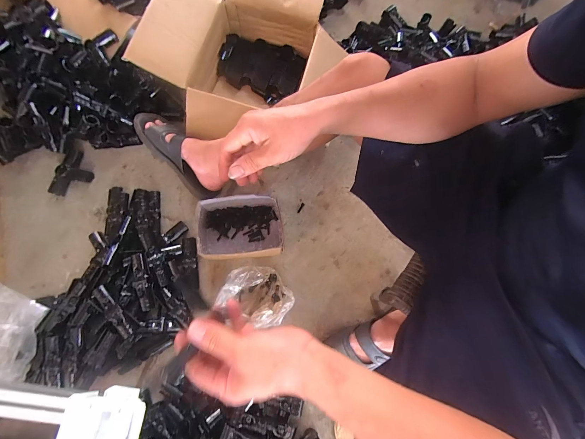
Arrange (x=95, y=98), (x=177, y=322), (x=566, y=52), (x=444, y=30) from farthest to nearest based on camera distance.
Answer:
(x=444, y=30) > (x=95, y=98) > (x=177, y=322) > (x=566, y=52)

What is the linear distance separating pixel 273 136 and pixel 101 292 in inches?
22.22

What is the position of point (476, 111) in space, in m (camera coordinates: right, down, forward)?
(0.250, -0.147, 0.369)

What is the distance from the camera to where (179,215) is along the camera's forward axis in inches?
29.12

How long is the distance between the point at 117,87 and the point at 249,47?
0.39 metres

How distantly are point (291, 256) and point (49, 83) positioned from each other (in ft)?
2.68

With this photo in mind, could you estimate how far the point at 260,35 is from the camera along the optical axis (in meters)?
0.83

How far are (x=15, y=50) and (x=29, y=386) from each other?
84.8 cm

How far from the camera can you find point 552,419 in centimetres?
30.9

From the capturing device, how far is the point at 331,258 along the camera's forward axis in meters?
0.71

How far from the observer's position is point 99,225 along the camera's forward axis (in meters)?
0.74

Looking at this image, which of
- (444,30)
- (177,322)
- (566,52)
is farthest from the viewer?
(444,30)

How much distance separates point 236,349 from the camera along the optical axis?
0.27 meters

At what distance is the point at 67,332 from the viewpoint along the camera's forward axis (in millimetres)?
636

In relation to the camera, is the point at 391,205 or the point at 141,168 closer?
the point at 391,205

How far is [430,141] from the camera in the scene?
0.40 meters

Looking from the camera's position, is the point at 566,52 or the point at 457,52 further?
the point at 457,52

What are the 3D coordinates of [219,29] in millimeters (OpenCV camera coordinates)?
(-215, -563, 805)

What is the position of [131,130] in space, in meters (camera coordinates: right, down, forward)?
(-0.460, -0.254, 0.777)

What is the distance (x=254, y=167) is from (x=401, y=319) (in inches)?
18.01

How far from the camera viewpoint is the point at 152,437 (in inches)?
22.35

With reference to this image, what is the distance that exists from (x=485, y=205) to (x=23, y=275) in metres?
1.03

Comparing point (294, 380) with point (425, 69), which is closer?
point (294, 380)
